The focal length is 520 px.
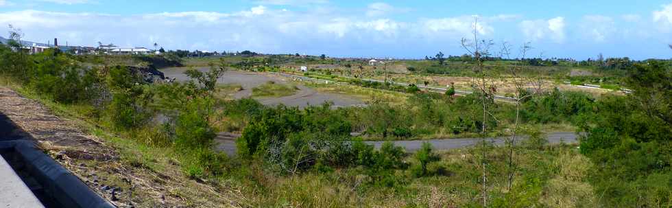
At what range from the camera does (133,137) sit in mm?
11945

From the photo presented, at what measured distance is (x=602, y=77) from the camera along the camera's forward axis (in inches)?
2950

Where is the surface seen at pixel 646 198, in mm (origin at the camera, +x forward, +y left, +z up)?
(13211, -7956, -2421)

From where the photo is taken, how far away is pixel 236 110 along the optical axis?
3062cm

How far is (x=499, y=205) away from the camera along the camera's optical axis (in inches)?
243

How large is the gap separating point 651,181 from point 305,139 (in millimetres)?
11315

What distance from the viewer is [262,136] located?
1862 centimetres

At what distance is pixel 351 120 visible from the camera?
33625 millimetres

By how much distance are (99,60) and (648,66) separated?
24.8 m

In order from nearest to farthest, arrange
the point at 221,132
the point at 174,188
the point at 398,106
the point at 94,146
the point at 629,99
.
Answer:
the point at 174,188 → the point at 94,146 → the point at 629,99 → the point at 221,132 → the point at 398,106

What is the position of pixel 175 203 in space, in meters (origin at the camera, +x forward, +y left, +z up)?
(5.95, 1.85, -1.15)

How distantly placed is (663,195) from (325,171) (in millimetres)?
10694

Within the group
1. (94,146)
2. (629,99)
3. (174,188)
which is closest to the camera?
(174,188)

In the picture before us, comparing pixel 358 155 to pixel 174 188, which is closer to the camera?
pixel 174 188

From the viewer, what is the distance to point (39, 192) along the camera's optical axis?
5527mm

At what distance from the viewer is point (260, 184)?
26.1ft

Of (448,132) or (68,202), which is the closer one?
(68,202)

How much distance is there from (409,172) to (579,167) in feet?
23.3

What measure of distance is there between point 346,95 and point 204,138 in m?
45.6

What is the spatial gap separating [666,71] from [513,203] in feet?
60.6

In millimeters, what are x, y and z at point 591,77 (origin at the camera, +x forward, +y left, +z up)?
(78062, -38615, 3939)

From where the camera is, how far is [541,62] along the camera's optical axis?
1086cm

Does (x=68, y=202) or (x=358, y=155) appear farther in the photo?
(x=358, y=155)
